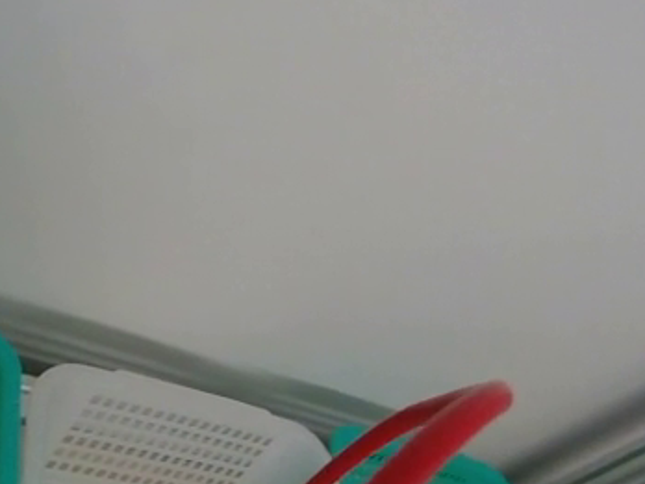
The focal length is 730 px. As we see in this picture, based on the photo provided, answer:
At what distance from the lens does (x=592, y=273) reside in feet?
2.340

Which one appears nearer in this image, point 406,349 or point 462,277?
point 462,277

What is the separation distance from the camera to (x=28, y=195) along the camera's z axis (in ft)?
1.668

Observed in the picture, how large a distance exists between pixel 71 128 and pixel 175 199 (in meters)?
0.097

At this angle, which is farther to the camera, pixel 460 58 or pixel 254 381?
pixel 254 381

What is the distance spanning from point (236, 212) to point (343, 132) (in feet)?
0.343

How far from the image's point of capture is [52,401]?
0.454 m

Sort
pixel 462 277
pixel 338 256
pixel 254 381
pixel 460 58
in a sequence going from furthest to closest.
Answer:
1. pixel 254 381
2. pixel 462 277
3. pixel 338 256
4. pixel 460 58

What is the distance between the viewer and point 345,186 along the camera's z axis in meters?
0.564

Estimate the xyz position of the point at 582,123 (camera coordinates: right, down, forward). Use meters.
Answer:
(0.193, -0.088, 0.567)

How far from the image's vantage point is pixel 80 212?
0.529m

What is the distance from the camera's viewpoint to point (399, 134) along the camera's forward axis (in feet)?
1.761

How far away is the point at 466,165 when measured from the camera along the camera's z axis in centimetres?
57.5

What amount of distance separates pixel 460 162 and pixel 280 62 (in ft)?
0.570

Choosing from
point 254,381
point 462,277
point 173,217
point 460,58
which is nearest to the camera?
point 460,58

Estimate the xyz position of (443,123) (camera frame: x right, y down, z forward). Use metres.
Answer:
(0.086, -0.085, 0.538)

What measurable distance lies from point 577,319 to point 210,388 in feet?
1.264

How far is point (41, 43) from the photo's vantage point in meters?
0.426

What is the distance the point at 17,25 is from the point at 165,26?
8.8cm

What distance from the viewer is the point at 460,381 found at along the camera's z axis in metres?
0.823

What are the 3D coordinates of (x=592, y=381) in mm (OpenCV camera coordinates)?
(314, 164, 877)

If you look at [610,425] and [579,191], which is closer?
[579,191]

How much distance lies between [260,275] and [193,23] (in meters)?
0.245
